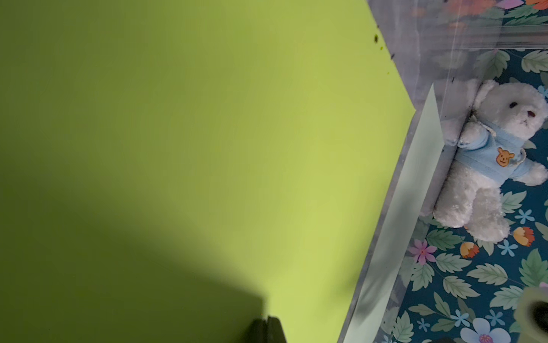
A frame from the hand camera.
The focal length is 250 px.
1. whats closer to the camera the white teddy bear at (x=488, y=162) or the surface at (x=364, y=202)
The surface at (x=364, y=202).
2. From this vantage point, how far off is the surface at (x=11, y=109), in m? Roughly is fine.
About 0.04 m.
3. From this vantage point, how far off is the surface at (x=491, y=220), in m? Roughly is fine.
About 0.52 m.
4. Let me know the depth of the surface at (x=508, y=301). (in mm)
About 552 mm.
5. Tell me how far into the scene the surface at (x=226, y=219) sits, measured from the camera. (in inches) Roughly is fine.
About 3 in.
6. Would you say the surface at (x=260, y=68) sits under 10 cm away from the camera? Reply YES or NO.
YES.
